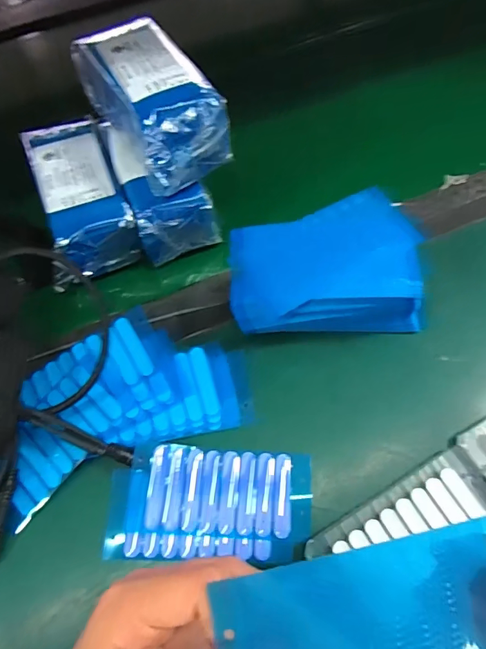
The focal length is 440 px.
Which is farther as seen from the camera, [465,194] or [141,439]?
[465,194]

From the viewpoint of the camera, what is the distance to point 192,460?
12.02 inches

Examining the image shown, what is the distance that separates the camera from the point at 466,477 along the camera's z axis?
29.0 centimetres

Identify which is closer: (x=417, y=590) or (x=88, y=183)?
(x=417, y=590)

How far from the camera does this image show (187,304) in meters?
0.35

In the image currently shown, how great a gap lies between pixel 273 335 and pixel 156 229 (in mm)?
121

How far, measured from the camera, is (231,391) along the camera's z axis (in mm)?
319

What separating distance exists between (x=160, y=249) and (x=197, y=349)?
9.0cm

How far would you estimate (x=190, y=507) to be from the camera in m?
0.29

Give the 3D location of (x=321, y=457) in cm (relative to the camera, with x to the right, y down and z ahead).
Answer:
(5.6, 9.6, 31.7)

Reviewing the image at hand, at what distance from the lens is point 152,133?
282 mm

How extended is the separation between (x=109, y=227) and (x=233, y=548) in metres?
0.25

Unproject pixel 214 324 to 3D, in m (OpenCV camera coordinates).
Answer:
(-0.022, 0.000, 0.342)

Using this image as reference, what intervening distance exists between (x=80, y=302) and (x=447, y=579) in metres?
0.31

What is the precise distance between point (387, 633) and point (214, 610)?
2.82 inches

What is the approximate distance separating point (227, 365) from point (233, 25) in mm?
629

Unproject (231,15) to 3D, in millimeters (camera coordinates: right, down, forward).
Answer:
(-18, -482, 691)

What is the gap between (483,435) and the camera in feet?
0.96

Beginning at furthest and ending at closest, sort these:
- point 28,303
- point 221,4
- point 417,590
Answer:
point 221,4 > point 28,303 > point 417,590

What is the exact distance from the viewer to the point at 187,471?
0.988 feet

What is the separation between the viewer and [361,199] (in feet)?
1.02

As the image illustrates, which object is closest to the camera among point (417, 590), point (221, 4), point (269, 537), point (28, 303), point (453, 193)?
point (417, 590)

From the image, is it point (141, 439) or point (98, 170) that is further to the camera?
point (98, 170)
